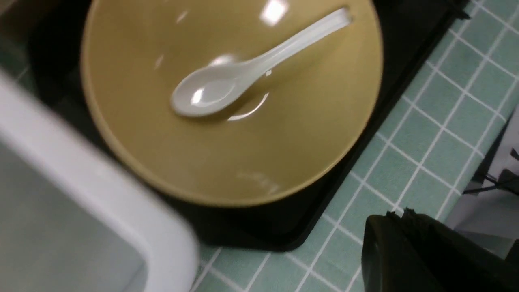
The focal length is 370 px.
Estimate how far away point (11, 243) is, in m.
0.309
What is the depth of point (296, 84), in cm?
33.4
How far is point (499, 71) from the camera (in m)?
0.392
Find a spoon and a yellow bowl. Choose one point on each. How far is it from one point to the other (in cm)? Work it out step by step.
Spoon: at (213, 86), depth ≈ 32.8 cm
Yellow bowl: at (235, 158), depth ≈ 31.3 cm
Difference across the image ≈ 6.8 cm
Depth difference = 32.8 - 31.3 = 1.5 cm
Straight-line distance = √(difference across the image² + depth difference²) = √(6.8² + 1.5²) = 7.0 cm
